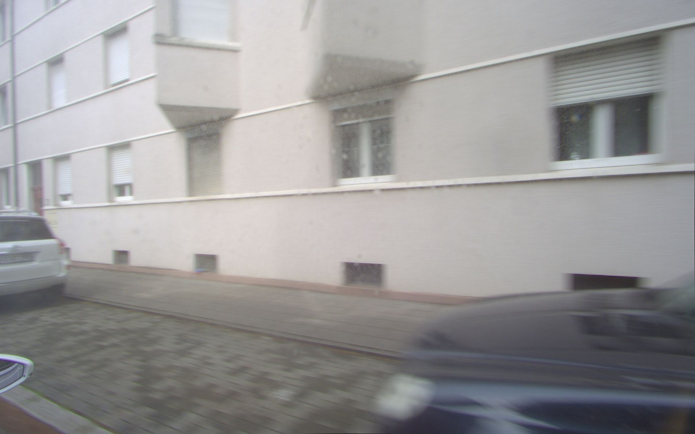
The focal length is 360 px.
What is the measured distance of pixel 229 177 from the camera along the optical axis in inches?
302

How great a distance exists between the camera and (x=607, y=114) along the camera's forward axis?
15.0 ft

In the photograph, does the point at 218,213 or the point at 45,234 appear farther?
the point at 218,213

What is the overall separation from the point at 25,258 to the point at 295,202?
15.2 ft

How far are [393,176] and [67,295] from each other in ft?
22.1

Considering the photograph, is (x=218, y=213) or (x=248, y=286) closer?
(x=248, y=286)

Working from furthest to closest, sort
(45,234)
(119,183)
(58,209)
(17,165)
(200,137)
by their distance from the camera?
(17,165) > (58,209) > (119,183) > (200,137) > (45,234)

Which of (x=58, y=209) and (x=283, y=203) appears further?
(x=58, y=209)

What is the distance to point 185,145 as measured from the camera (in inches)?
329

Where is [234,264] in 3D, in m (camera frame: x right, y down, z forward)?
(-2.43, 0.84, 7.61)

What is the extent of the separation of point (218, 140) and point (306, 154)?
259 centimetres

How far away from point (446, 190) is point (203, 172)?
224 inches

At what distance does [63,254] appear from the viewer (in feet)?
21.6

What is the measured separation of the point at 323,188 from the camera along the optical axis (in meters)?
6.49

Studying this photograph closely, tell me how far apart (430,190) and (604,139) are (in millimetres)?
2314

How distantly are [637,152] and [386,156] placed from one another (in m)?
3.64

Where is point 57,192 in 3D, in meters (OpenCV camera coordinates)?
(-9.52, -0.99, 11.65)

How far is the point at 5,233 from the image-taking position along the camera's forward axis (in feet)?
21.0

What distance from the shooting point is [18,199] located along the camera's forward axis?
12902mm

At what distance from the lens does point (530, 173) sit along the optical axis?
15.9 feet

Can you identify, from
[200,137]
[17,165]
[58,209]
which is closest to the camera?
[200,137]

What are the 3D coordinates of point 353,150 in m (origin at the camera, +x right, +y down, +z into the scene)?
(0.12, -1.58, 8.03)

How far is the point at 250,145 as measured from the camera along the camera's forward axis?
733cm
